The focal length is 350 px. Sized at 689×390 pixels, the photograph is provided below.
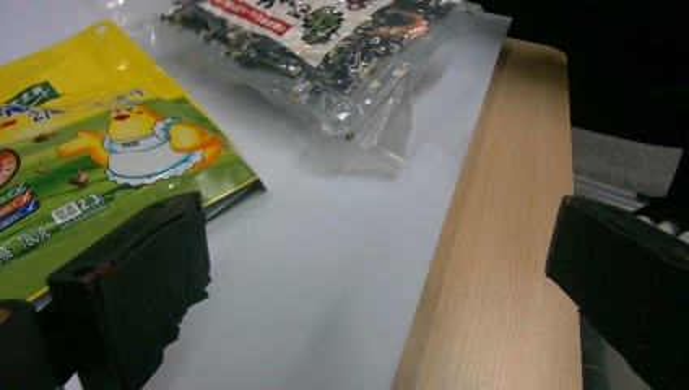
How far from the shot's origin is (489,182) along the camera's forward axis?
234mm

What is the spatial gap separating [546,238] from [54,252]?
0.237 meters

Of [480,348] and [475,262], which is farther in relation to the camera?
[475,262]

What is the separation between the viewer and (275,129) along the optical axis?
22.9 centimetres

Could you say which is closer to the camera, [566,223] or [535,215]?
[566,223]

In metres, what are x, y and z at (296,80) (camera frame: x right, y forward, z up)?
(-0.029, 0.213, 0.070)

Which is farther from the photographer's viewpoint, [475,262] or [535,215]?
[535,215]

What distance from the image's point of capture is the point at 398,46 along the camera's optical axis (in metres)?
0.228

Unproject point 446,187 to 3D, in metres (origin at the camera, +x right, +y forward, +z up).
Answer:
(0.058, 0.202, 0.004)

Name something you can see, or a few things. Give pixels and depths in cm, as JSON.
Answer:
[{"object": "yellow pouch", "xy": [99, 155], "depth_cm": 16.8}]

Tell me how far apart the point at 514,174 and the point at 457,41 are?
18.3cm

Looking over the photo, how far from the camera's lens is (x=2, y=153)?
0.542 feet

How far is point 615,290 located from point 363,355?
0.288ft

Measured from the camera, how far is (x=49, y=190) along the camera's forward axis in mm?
150

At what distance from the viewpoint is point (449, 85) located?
0.289 meters

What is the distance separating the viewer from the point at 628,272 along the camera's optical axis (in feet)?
0.226

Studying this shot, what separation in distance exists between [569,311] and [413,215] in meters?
0.087

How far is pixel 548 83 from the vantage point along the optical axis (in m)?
0.344
